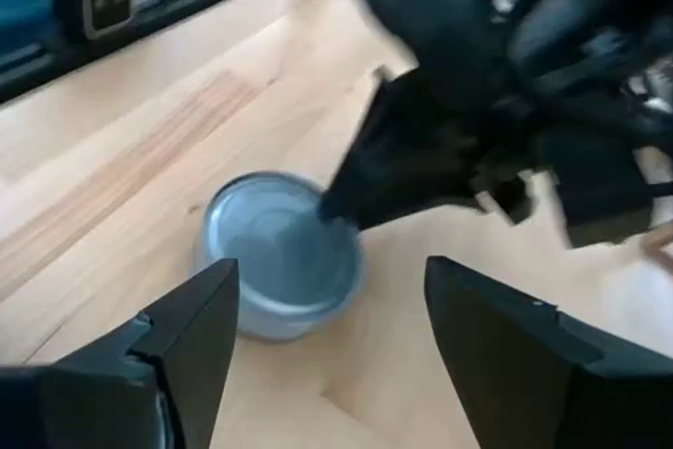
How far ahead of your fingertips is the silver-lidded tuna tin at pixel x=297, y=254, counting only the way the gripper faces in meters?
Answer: Along the gripper's pointing direction, the silver-lidded tuna tin at pixel x=297, y=254 lies ahead of the fingertips by 0.108 m.
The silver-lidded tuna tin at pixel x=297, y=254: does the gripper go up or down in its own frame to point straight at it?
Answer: For pointing at the silver-lidded tuna tin at pixel x=297, y=254, the required vertical shift in the gripper's own frame is down.
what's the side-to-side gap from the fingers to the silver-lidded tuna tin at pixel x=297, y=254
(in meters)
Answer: Laterally, the silver-lidded tuna tin at pixel x=297, y=254 lies away from the gripper tips by 0.005 m left.
